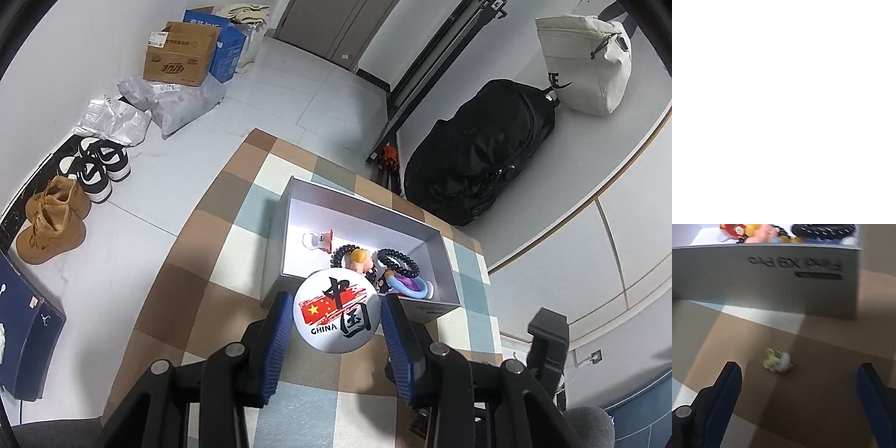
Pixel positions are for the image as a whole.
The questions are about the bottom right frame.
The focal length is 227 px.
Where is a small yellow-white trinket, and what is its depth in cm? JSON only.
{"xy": [776, 359], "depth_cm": 13.0}
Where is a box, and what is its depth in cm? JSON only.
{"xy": [757, 273], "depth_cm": 12.1}
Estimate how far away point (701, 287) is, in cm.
15.1
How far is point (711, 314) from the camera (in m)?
0.17
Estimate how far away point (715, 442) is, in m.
0.07
